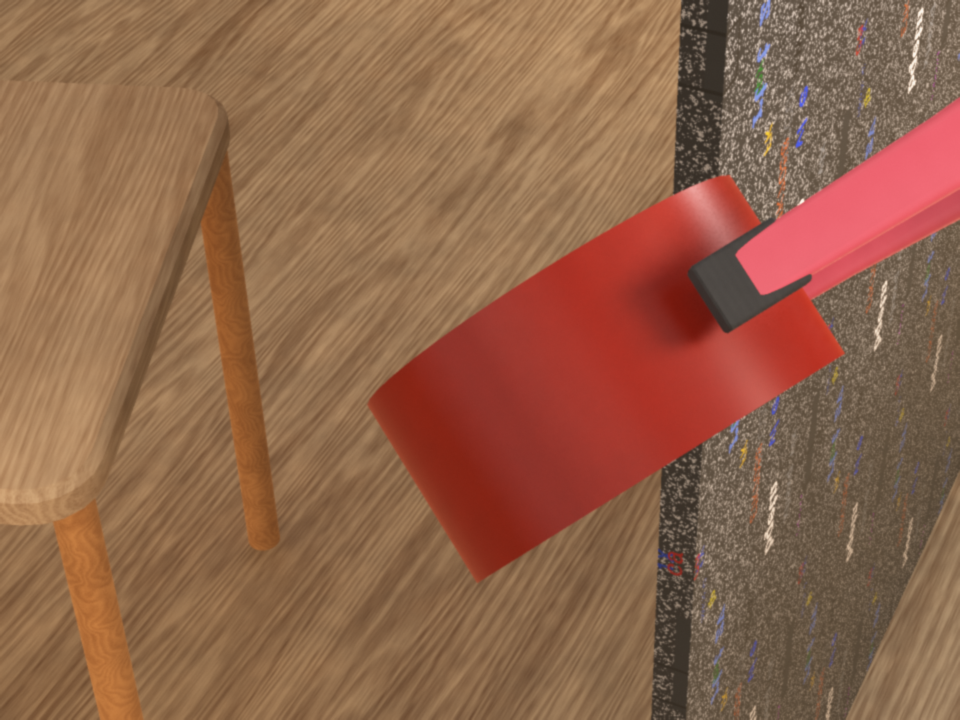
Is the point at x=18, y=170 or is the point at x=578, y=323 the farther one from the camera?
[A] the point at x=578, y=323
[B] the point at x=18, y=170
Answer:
B
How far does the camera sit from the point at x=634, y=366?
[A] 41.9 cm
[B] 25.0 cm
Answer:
A
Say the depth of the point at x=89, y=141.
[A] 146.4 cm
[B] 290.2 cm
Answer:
A
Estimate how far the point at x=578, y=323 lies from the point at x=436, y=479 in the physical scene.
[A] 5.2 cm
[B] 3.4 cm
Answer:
A
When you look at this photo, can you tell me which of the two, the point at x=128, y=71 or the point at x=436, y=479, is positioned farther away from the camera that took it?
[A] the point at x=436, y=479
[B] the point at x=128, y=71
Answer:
B
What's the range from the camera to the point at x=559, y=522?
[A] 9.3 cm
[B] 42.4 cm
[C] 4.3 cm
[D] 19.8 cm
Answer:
B
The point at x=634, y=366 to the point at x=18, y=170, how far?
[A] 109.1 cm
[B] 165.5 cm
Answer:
A
